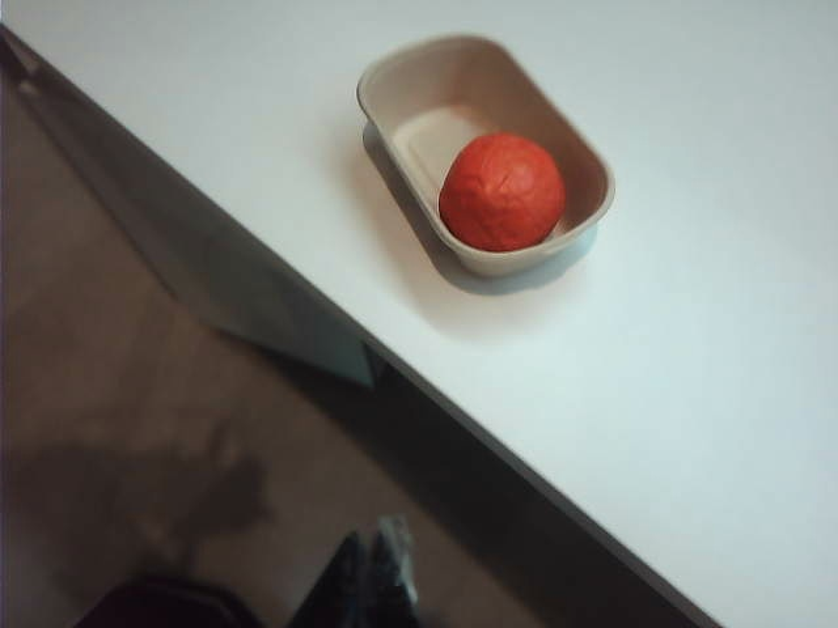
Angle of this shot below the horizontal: 61°
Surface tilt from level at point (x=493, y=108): 67°
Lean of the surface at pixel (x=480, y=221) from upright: 28°
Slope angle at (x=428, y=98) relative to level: 68°
